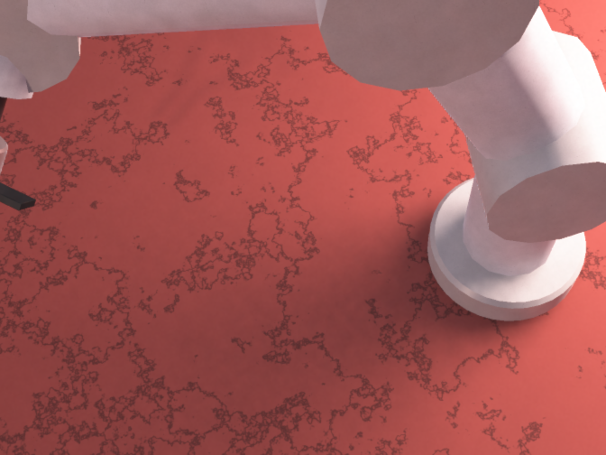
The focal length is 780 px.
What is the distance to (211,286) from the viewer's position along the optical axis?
72.6 cm

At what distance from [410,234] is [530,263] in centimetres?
12.5

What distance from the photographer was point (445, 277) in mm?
683

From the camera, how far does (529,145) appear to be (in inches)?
19.78

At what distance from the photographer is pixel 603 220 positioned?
0.567m

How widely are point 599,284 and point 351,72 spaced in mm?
411

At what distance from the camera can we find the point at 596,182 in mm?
519

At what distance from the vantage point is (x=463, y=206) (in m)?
0.711

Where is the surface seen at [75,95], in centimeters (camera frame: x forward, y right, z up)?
(84.9, -24.4, 14.1)

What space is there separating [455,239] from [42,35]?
0.379 meters

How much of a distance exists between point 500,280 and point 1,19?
0.436 metres

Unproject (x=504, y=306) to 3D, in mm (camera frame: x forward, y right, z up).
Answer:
(664, 172, -67)

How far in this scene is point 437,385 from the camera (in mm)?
666

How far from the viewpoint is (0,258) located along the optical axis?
75.4 centimetres

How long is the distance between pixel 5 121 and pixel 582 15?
636mm

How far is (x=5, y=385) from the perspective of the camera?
27.19 inches

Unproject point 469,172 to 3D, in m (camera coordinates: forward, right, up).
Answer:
(0.770, 0.164, 0.054)
